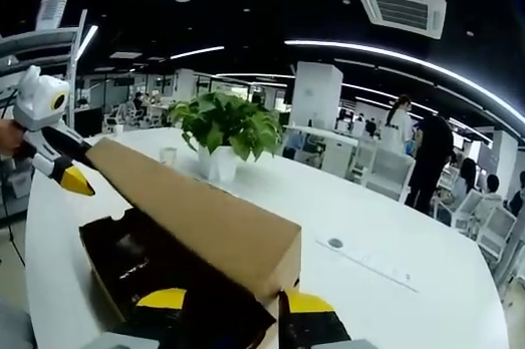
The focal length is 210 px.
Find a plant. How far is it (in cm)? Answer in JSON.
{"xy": [218, 118], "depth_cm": 61.4}
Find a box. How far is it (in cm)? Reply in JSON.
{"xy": [242, 242], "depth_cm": 10.2}
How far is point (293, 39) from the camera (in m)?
3.428
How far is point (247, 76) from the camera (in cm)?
559.5
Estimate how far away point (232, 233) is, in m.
0.107
